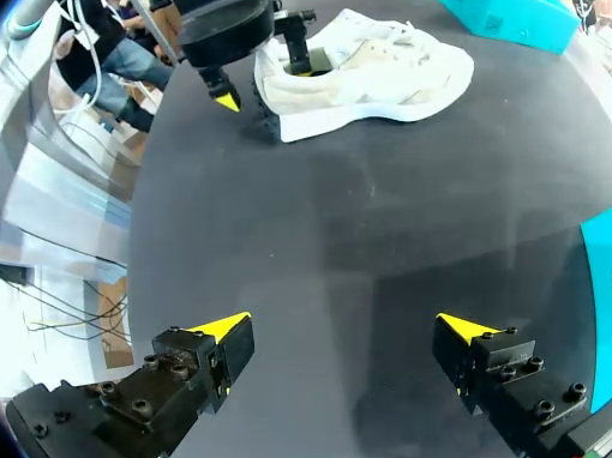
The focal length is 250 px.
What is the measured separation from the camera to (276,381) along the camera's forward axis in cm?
22.9

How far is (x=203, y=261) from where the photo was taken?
283 mm

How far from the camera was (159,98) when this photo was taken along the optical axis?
1453mm

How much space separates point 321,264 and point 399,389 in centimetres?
15.2

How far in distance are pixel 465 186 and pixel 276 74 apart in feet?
0.783

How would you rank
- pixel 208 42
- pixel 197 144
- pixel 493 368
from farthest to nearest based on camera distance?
1. pixel 197 144
2. pixel 208 42
3. pixel 493 368

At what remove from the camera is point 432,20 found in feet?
1.099

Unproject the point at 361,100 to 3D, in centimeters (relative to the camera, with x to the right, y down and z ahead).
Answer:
(5.7, -14.1, 24.5)

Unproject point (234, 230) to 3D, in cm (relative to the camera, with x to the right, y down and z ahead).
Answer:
(-8.3, 0.2, 28.4)

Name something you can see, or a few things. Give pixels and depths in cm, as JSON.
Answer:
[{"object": "white sneaker", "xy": [363, 76], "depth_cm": 21.6}]

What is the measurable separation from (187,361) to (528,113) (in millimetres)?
470

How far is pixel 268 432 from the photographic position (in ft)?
0.701

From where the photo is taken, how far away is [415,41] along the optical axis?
0.689 ft

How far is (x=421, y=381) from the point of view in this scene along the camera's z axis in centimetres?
19.8

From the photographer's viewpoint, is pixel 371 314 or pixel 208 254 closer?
pixel 371 314

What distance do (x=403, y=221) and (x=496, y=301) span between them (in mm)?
136

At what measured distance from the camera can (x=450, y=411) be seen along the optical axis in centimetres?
17.9
